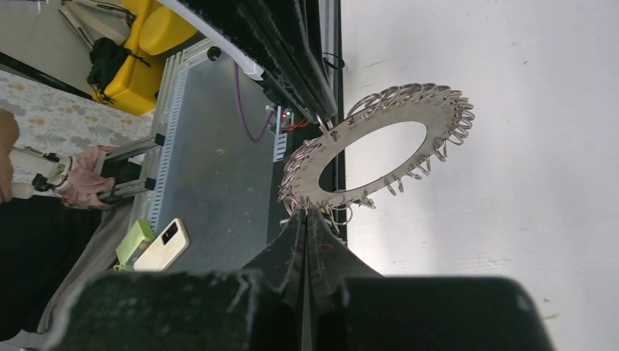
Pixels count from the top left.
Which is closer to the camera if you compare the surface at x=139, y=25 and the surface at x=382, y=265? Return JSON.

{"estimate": "surface at x=382, y=265"}

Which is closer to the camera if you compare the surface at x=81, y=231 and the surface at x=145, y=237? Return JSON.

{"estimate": "surface at x=145, y=237"}

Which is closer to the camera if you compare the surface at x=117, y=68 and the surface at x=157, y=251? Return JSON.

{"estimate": "surface at x=157, y=251"}

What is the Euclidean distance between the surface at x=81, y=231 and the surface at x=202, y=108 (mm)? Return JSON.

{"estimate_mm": 557}

